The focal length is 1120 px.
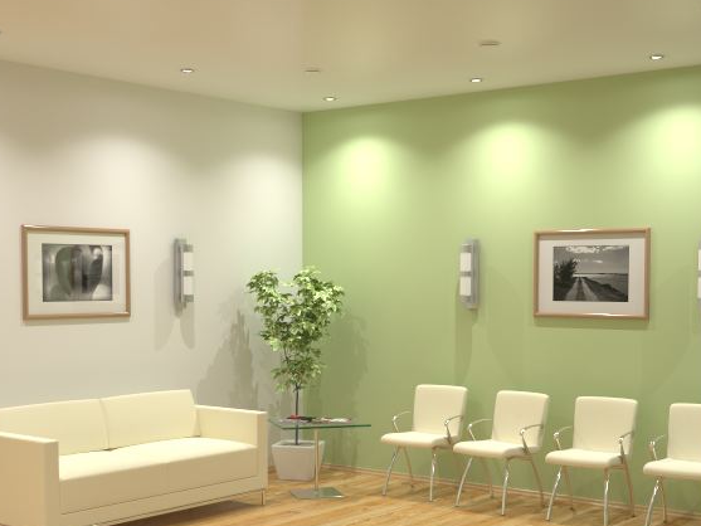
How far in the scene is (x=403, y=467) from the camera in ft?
32.4

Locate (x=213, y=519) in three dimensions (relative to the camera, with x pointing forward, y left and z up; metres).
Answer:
(8.21, 1.02, -1.91)

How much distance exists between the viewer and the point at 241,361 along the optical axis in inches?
393

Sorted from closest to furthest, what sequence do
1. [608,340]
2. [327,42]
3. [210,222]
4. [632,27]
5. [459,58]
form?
[632,27]
[327,42]
[459,58]
[608,340]
[210,222]

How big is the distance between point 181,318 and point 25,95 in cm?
225

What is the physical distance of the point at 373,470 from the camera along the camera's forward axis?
10073 mm

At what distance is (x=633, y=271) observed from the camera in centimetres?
851

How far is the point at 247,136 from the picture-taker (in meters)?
10.1

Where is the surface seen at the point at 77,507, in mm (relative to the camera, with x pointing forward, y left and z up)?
(7304, 1803, -1615)

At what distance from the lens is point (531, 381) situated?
29.7 ft

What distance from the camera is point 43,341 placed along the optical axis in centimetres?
838

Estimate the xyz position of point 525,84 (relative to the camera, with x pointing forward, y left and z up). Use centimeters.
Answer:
(910, -141, 143)

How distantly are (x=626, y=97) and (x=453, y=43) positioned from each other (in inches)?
70.1

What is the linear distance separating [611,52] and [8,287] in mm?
4597

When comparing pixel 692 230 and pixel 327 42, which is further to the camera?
pixel 692 230

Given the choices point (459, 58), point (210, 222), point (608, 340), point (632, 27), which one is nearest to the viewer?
point (632, 27)

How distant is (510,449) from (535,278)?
1474 mm

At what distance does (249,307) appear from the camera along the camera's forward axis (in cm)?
1009

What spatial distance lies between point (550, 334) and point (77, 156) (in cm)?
396

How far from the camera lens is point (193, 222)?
9573 millimetres

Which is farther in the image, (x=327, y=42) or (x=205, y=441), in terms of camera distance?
(x=205, y=441)

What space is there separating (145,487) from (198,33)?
3106 millimetres
